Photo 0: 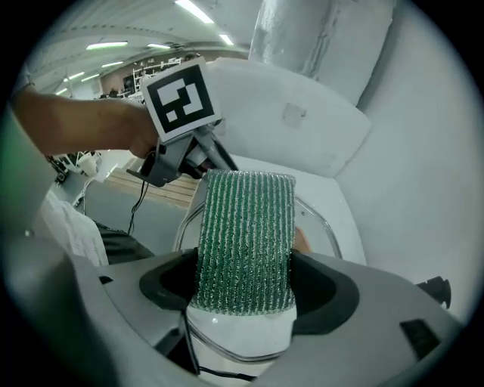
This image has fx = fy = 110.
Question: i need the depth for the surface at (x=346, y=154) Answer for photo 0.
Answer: ~0.294 metres

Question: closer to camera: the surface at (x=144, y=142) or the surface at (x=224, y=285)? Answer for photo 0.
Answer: The surface at (x=224, y=285)

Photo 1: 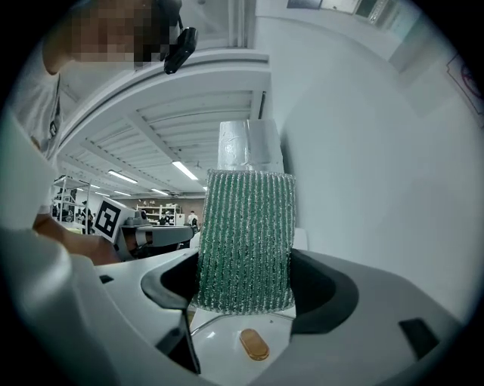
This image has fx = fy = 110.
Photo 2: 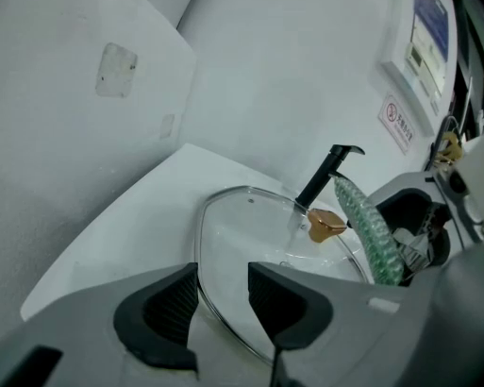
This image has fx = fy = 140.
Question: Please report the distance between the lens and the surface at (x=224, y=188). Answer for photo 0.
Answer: ~0.092 metres

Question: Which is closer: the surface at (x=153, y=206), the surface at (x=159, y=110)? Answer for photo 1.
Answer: The surface at (x=159, y=110)

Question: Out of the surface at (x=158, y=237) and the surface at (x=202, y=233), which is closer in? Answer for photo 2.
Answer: The surface at (x=158, y=237)

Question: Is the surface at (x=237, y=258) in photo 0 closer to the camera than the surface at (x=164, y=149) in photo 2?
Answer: Yep

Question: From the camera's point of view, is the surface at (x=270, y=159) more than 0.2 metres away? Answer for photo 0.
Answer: Yep

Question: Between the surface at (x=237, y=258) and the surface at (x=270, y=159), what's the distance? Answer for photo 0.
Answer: ~0.341 metres

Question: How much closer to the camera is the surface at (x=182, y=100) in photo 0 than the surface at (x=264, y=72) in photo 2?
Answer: 0.229 metres

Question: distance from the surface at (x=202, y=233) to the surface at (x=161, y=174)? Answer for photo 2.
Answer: ~0.121 metres

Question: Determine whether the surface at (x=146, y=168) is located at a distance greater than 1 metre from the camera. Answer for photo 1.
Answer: Yep

